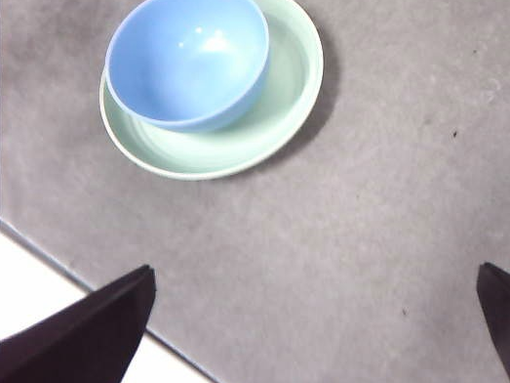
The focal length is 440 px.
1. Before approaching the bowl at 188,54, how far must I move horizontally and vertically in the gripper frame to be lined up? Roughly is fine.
12 cm to the left / 3 cm up
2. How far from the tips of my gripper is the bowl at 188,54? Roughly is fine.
33 cm
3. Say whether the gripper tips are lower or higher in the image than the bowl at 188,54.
lower
